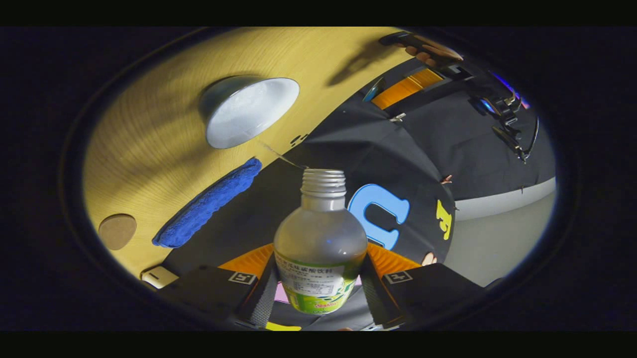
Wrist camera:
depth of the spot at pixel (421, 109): 0.514 meters
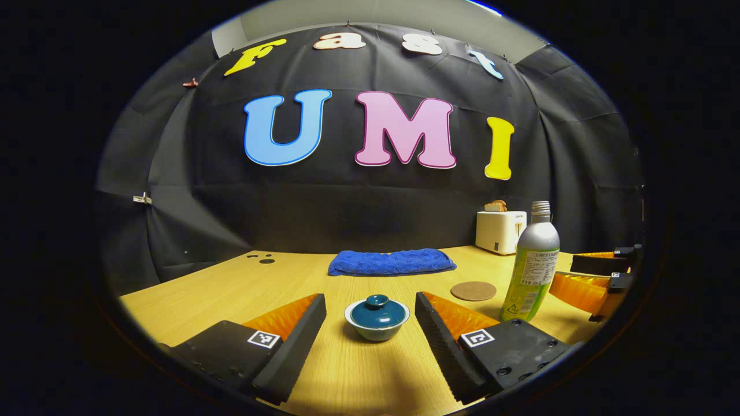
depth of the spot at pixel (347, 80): 0.519 meters
